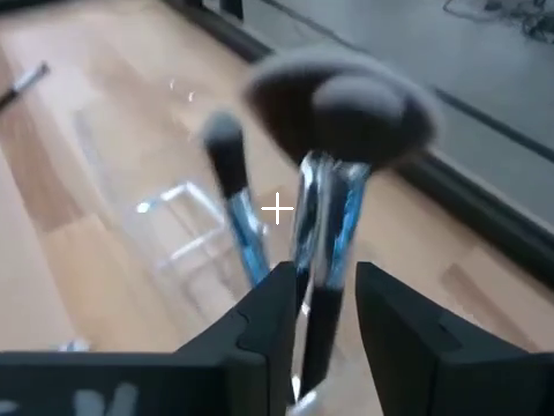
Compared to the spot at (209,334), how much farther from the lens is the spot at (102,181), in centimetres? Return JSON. {"value_cm": 21.0}
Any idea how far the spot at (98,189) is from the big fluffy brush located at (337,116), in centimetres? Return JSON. {"value_cm": 21.4}
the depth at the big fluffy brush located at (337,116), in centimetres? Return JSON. {"value_cm": 11.2}
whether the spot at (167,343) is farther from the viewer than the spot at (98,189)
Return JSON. {"value": false}
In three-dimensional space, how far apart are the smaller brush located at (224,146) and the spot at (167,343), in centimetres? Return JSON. {"value_cm": 12.8}
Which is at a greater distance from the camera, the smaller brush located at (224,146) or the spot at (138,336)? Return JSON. {"value": "spot at (138,336)"}
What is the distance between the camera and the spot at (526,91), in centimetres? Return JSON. {"value_cm": 182.0}
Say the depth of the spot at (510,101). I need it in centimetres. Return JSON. {"value_cm": 176.6}
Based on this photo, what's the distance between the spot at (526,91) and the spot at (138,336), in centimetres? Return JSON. {"value_cm": 219.0}
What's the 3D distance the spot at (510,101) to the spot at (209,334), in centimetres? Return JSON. {"value_cm": 211.9}
